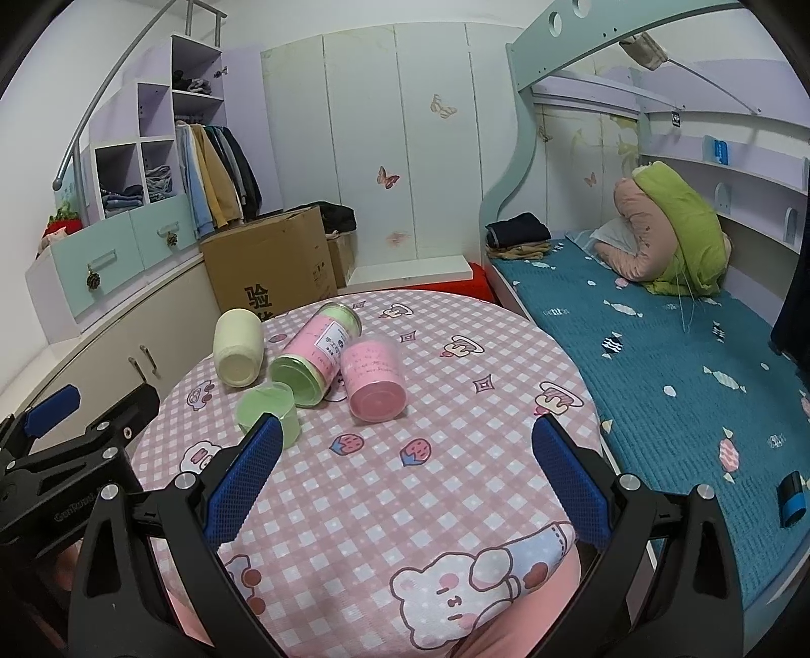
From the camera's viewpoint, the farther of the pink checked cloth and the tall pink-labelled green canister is the tall pink-labelled green canister.
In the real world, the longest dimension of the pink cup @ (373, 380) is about 3.4 inches.
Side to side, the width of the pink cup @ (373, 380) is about 2.2 inches.
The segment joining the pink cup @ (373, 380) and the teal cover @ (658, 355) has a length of 35.1 inches.
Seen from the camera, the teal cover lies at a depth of 27.6 inches.
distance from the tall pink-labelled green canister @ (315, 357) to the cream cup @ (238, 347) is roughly 4.7 inches
